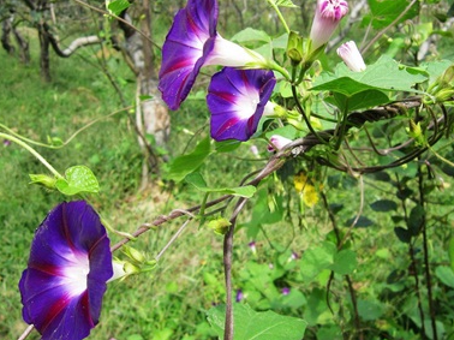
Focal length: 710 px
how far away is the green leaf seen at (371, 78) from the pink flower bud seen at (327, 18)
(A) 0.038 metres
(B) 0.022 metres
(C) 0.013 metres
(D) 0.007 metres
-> (A) 0.038 metres
